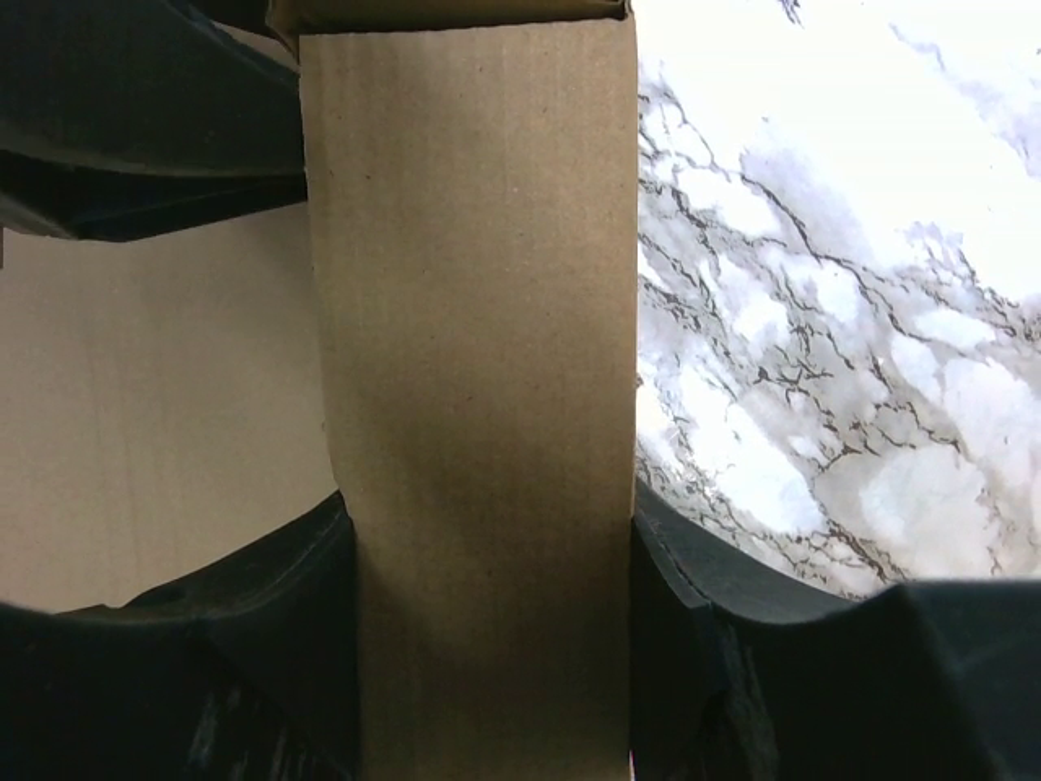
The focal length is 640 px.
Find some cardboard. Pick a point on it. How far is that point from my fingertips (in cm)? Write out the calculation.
Where the fingertips would meet: pixel (498, 478), depth ~ 14.9 cm
Cardboard: pixel (472, 153), depth ~ 9.4 cm
Ahead = object depth - fingertip depth = 9.4 - 14.9 = -5.5 cm
Right of the fingertips ~ -0.2 cm
Down from the fingertips ~ -5.5 cm
Distance = sqrt(ahead**2 + right**2 + down**2) = sqrt((-5.5)**2 + (-0.2)**2 + (-5.5)**2) = 7.8 cm
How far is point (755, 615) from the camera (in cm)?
6.1
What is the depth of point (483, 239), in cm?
9.7
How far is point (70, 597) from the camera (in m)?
0.198
